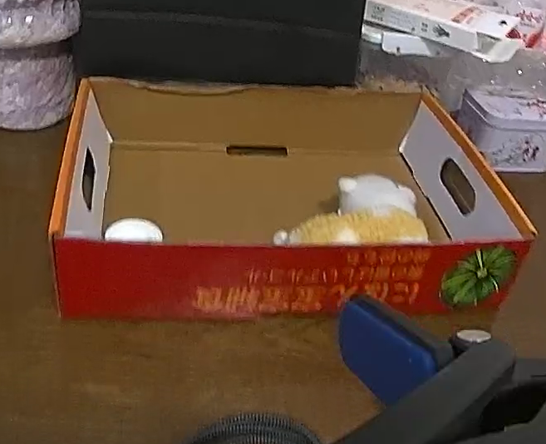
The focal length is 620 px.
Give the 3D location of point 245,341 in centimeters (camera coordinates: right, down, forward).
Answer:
(-1.6, 7.8, 39.9)

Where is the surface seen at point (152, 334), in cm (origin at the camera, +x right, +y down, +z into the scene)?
(-7.6, 7.4, 39.2)

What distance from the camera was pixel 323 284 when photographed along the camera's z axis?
399mm

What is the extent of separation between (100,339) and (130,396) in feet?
0.16

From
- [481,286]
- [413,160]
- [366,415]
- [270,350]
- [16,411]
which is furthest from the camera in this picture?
[413,160]

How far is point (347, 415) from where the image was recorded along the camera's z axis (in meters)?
0.36

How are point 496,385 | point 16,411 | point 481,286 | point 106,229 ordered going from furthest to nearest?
point 106,229 → point 481,286 → point 16,411 → point 496,385

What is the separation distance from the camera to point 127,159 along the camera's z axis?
0.55m

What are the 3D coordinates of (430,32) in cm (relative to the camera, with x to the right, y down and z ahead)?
(15.1, -16.9, 54.6)

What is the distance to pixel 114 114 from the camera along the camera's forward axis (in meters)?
0.54

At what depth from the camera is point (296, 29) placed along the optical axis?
536 mm

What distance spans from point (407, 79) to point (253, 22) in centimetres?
17.0

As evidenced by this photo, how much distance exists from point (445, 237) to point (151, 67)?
0.30 metres

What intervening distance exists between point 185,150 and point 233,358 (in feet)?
0.81

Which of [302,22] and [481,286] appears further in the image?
[302,22]

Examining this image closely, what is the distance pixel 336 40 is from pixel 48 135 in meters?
0.29

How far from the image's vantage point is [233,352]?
0.39m

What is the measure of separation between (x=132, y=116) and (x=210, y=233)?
0.14 meters

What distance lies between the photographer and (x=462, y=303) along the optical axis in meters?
0.44

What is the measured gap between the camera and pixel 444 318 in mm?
438

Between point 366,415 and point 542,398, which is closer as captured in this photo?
point 542,398

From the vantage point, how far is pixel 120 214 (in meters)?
0.48

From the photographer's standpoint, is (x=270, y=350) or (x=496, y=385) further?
(x=270, y=350)
